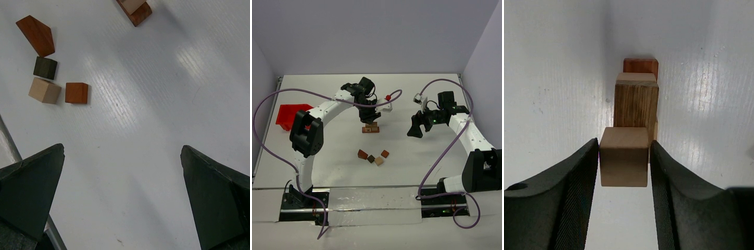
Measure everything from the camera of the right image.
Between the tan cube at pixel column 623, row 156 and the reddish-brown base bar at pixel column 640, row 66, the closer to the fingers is the tan cube.
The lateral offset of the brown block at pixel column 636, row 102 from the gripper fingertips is 8 mm right.
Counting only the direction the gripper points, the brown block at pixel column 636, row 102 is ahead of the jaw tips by 27 mm.
